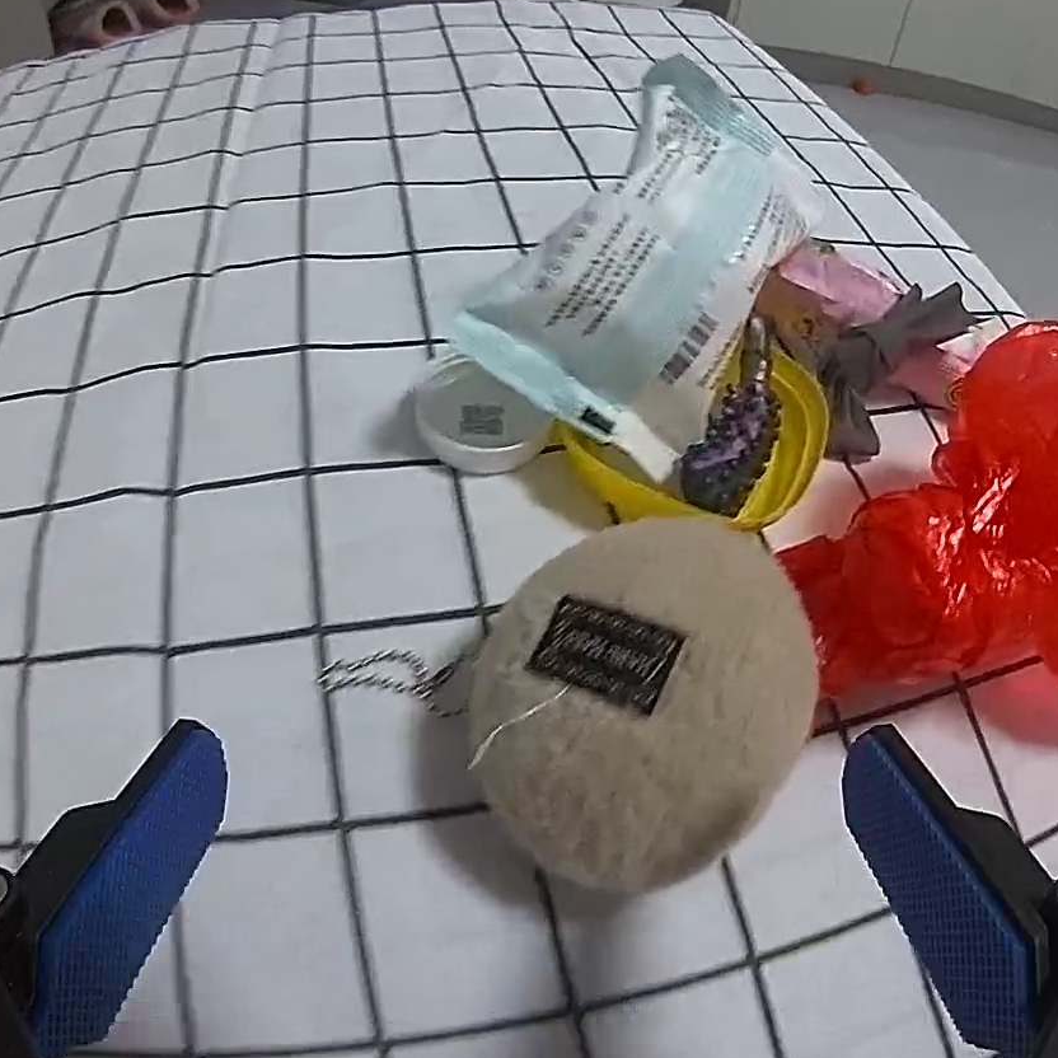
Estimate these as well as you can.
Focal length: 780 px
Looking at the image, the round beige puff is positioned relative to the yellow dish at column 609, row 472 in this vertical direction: down.
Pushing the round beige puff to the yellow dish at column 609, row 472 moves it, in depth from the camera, farther
